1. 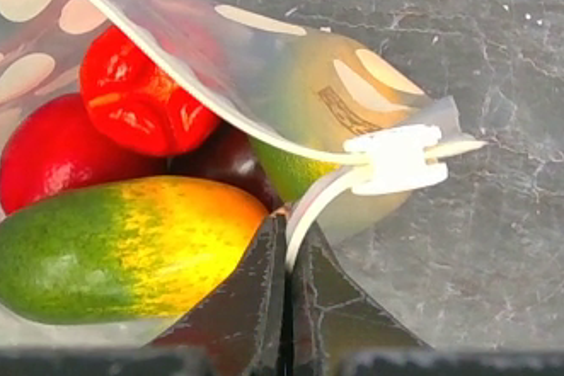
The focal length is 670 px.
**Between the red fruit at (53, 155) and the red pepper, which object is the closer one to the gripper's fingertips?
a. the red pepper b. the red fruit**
a

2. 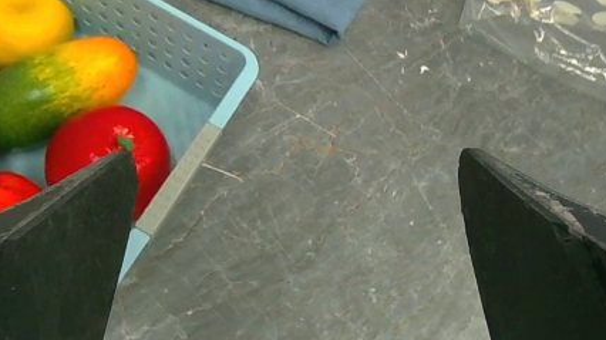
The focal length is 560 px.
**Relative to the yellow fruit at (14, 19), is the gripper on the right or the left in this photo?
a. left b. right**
b

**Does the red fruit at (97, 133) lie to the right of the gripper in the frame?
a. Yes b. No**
b

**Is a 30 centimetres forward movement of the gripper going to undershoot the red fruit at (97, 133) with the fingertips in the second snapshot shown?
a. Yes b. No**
b

